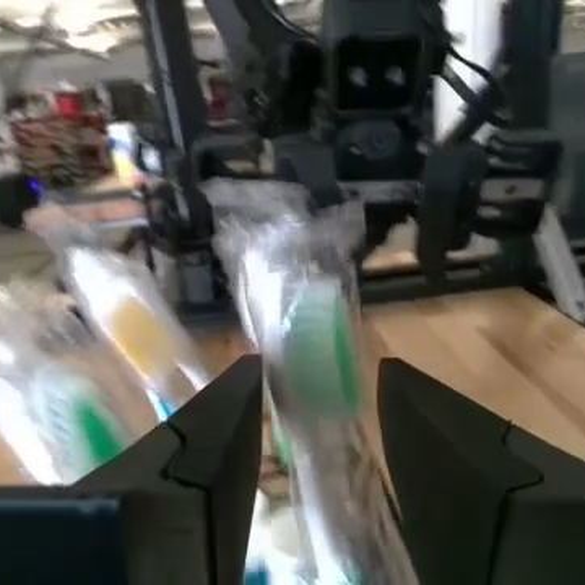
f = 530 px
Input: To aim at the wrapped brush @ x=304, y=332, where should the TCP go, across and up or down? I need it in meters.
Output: 0.004 metres to the left, 0.008 metres up
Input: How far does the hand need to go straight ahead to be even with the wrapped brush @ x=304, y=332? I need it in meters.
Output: 0.011 metres
